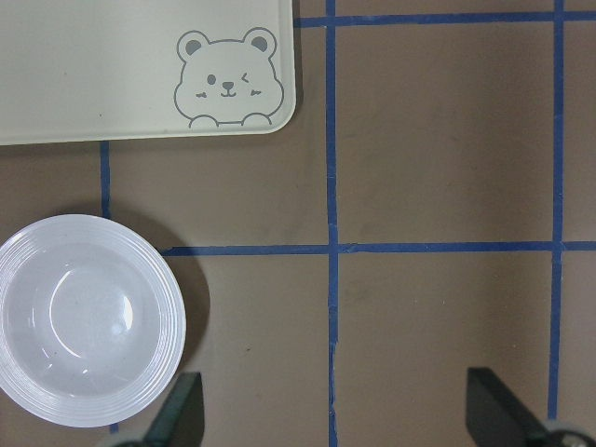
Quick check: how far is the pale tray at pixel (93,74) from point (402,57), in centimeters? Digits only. 32.5
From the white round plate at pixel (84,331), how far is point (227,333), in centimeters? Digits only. 15.7
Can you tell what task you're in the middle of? Not clear; nothing is being held
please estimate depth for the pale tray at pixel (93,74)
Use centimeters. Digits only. 45.7
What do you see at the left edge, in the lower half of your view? A round white plate
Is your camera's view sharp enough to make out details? Yes, the picture is mostly in focus and evenly lit.
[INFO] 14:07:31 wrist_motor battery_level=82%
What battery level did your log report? 82%
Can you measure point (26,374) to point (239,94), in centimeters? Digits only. 37.5
